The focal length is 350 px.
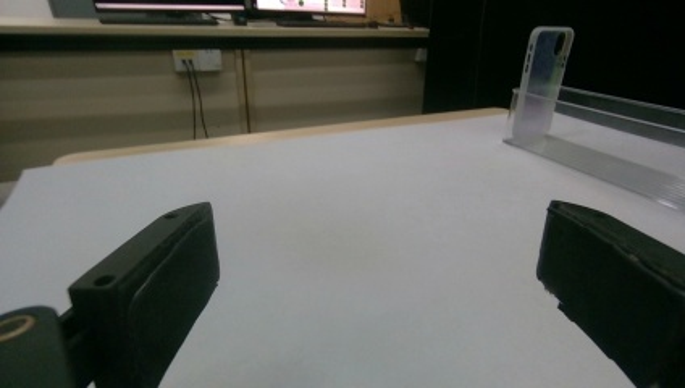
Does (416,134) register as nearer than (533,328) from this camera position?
No

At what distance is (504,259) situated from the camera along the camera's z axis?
0.27 m

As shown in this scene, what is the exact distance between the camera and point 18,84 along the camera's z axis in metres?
1.11

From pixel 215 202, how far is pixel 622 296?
30.2 centimetres

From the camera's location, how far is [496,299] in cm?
22.7

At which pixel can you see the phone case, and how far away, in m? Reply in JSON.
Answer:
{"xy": [548, 65], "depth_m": 0.466}

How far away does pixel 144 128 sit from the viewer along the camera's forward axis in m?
1.35

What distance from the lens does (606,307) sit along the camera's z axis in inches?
2.90

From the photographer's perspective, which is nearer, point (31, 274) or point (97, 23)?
point (31, 274)

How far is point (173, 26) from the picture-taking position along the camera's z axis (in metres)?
1.24

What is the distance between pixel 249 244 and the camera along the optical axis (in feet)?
0.88

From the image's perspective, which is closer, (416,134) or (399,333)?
(399,333)

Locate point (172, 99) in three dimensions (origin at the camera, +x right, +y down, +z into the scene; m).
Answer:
(-0.663, -0.368, 1.352)

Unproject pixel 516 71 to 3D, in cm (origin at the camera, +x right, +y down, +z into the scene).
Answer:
(64.7, -45.8, 130.3)

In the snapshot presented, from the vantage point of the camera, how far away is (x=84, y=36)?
1123 millimetres

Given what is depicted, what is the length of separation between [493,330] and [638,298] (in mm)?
155

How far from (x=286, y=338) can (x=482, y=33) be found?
4.946 ft

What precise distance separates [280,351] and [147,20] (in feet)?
5.37
